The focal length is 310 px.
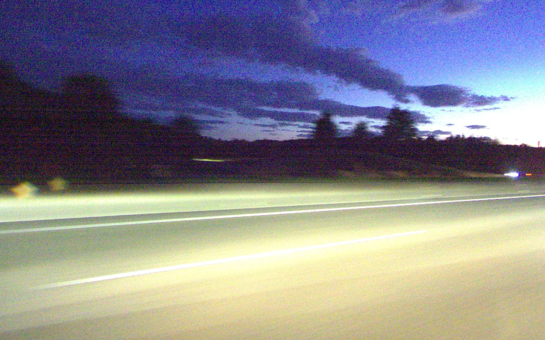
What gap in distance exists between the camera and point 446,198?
15.2 metres

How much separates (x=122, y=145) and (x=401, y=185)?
33.2m

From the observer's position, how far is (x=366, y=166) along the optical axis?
155 feet

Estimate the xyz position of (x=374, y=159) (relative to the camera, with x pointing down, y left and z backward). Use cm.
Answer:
(-179, -1741, -5229)

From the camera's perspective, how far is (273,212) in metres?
9.43

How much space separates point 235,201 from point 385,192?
24.4ft

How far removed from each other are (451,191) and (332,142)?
35.2 metres

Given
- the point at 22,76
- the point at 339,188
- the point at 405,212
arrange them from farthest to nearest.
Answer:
the point at 22,76 > the point at 339,188 > the point at 405,212

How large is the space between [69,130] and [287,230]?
33439 millimetres

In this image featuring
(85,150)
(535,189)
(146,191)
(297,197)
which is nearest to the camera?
(146,191)

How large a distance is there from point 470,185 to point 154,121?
42.3 m

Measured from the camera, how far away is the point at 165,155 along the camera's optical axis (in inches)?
1777

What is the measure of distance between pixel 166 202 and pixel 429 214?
8154mm

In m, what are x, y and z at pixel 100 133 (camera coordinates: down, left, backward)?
(-4.25, 20.70, -36.87)

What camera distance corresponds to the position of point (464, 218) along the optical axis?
9.22m

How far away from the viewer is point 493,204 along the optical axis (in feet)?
43.0

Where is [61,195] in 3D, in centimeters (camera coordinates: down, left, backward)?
(62, 534, -775)

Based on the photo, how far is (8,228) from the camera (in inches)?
256

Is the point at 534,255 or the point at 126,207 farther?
the point at 126,207

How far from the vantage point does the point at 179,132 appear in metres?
52.5

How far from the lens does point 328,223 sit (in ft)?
25.9

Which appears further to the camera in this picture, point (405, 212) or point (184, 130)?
point (184, 130)

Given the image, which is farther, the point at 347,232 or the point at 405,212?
the point at 405,212
